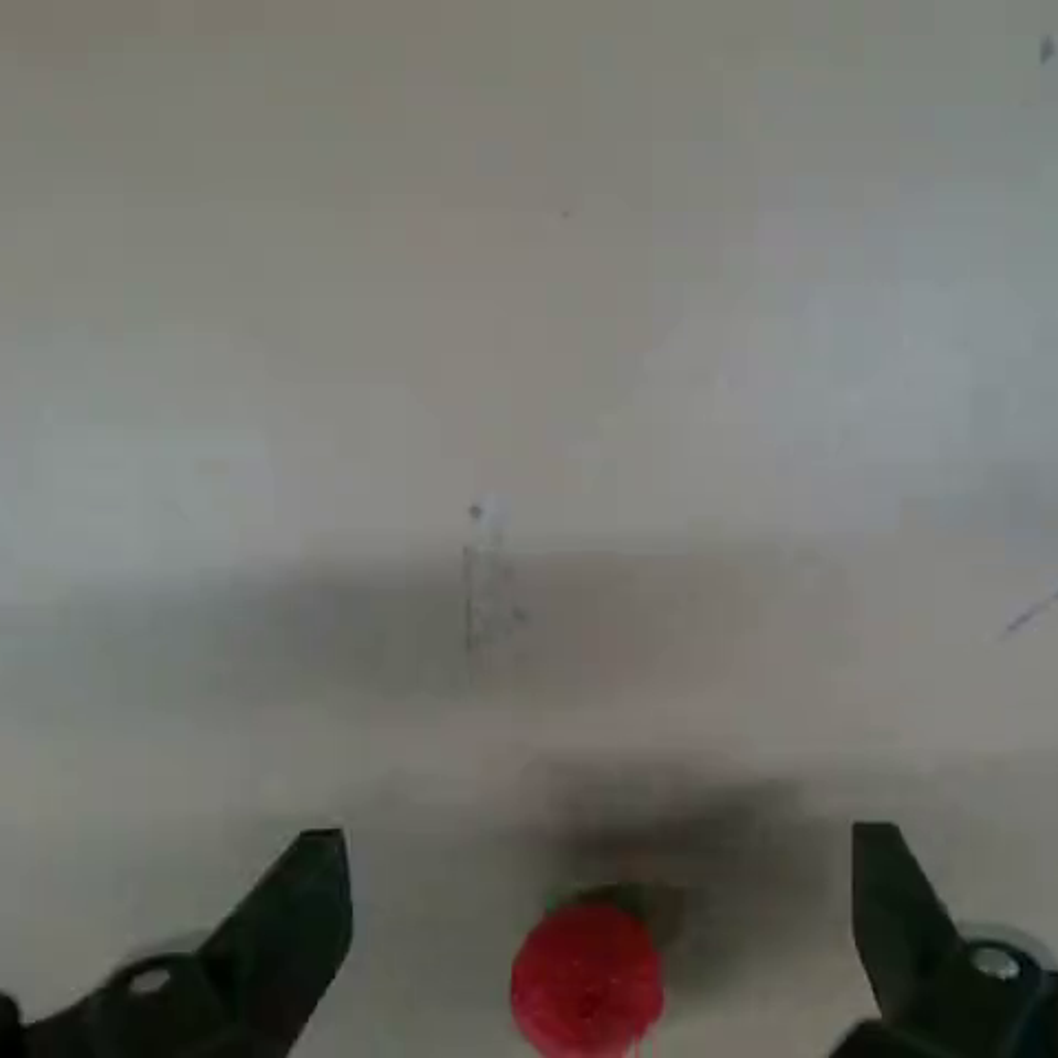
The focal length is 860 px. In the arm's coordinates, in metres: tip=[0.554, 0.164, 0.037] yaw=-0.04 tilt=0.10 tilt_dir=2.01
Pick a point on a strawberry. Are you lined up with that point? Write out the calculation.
Strawberry: pixel (587, 970)
Going straight down, the gripper lands at: (623, 781)
Error right in the picture ≈ -0.005 m
Error up in the picture ≈ -0.031 m
Picture right, in the arm's axes = (cos(yaw), sin(yaw)) = (cos(-0.04), sin(-0.04)) = (0.999, -0.040)
Picture up, in the arm's axes = (-sin(yaw), cos(yaw)) = (0.040, 0.999)
Move = error right × picture right + error up × picture up = -0.005 × (0.999, -0.040) + (-0.031) × (0.040, 0.999) = (-0.006, -0.031) m
Goal = tip + move = (0.554, 0.164) + (-0.006, -0.031) = (0.548, 0.133) m
Length of the move = √((-0.006)² + (-0.031)²) = 0.032 m
Lined up (within 0.02 m)? 0.032 ≥ 0.02, so no
